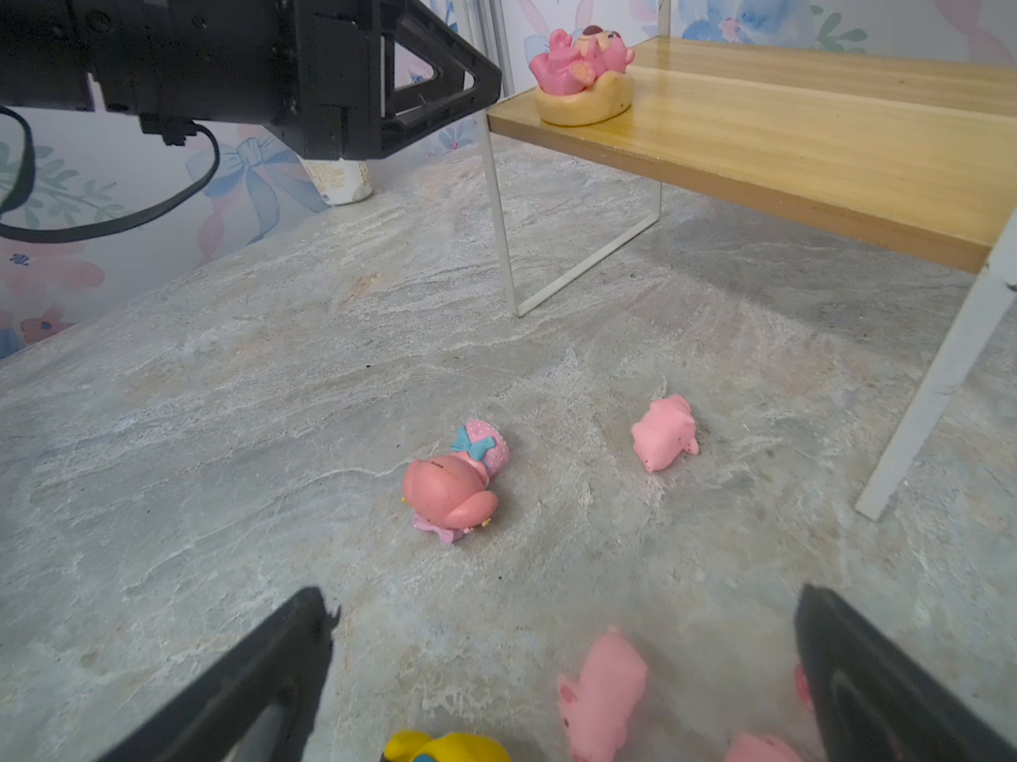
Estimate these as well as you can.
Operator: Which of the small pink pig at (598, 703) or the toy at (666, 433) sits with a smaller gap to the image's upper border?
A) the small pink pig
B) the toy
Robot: B
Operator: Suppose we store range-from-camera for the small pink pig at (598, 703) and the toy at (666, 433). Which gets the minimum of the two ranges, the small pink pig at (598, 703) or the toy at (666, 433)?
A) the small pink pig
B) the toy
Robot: A
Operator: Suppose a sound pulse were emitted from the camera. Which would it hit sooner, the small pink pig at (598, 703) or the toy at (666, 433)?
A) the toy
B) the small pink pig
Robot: B
